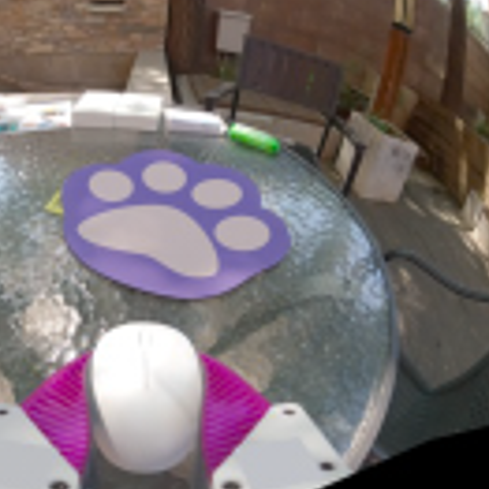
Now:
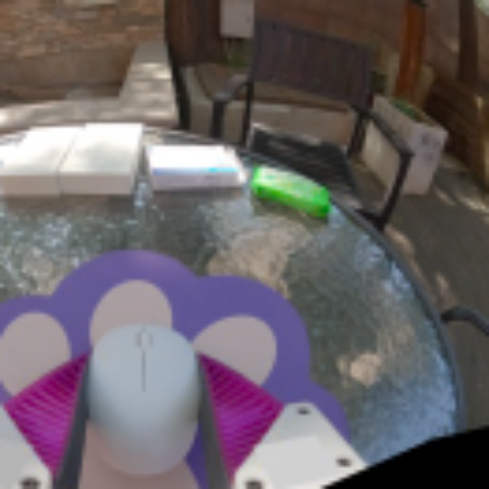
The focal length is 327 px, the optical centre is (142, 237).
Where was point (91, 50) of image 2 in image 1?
[95, 53]
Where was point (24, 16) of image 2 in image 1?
[36, 16]
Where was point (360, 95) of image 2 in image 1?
[329, 103]
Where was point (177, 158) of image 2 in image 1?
[184, 116]
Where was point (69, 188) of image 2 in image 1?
[119, 123]
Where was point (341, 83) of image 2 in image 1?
[314, 94]
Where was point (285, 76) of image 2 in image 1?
[266, 86]
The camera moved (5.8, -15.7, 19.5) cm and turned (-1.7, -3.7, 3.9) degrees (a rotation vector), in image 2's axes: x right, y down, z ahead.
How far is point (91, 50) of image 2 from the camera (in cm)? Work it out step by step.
In image 1: (95, 53)
Lens distortion: too large to triangulate
Depth ≈ 253.9 cm
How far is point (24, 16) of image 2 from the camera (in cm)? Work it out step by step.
In image 1: (36, 16)
Lens distortion: too large to triangulate
Depth ≈ 230.1 cm
